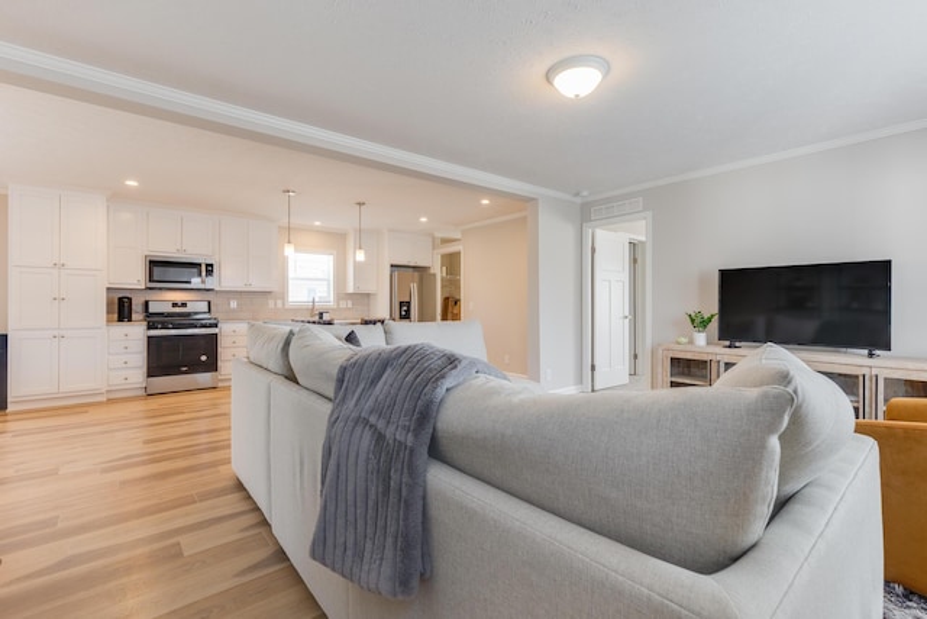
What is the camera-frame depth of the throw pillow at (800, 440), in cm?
68.9
